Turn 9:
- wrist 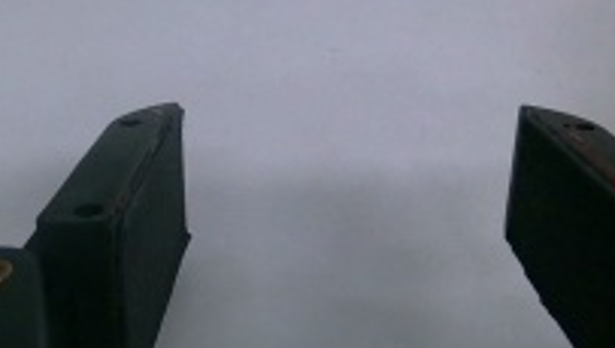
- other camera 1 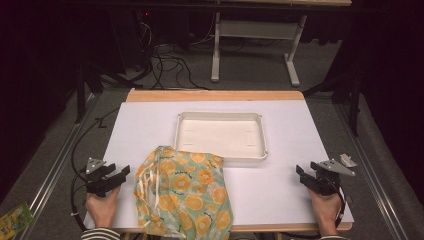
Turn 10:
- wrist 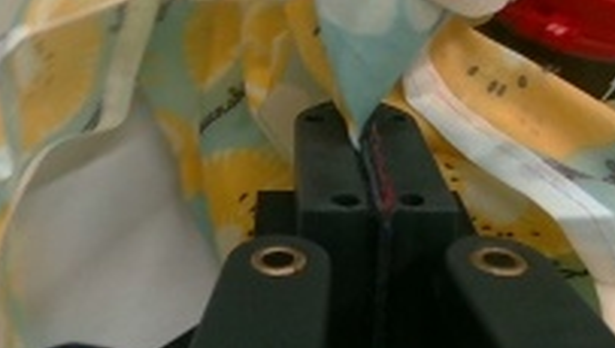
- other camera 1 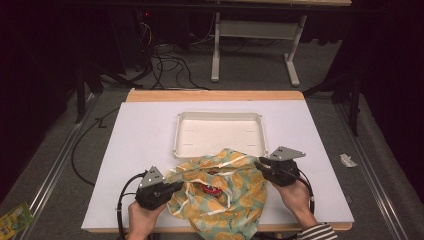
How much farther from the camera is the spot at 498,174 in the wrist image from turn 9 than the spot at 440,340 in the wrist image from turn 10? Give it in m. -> 0.061
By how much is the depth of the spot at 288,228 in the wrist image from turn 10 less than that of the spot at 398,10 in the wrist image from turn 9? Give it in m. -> 0.073
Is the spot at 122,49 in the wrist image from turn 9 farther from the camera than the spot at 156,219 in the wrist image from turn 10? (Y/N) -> N
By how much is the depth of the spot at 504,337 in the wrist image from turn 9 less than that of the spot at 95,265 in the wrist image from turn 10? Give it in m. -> 0.032
